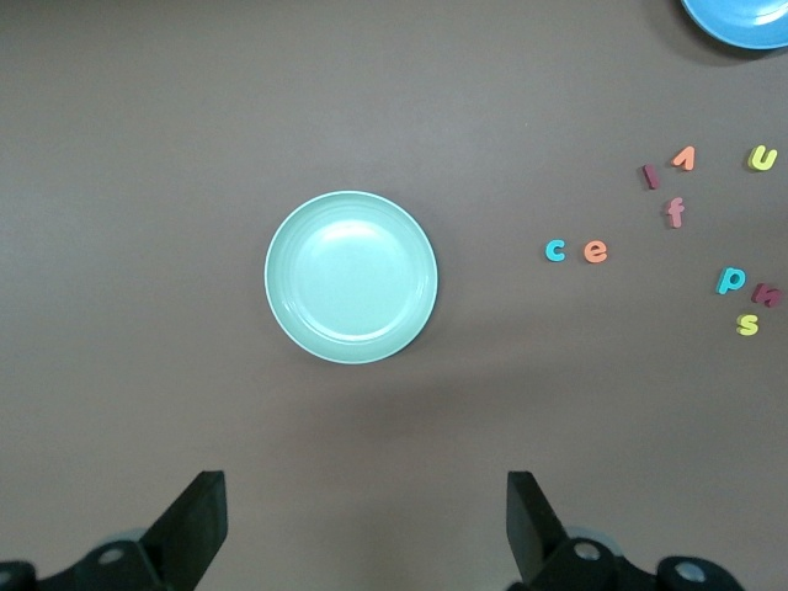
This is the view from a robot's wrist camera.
1. Need to know: does aligning with the green plate at x=350, y=277 require a leftward move of the jaws? Reply YES or NO.
YES
2. how much further forward from the jaw tips to the green plate at x=350, y=277
No need to be exact. Spell it out.
Forty centimetres
3. How far above or below the gripper's pointing line does the green plate at x=350, y=277 sit in the in-hand camera? No need to be exact. Spell it out.
Up by five centimetres
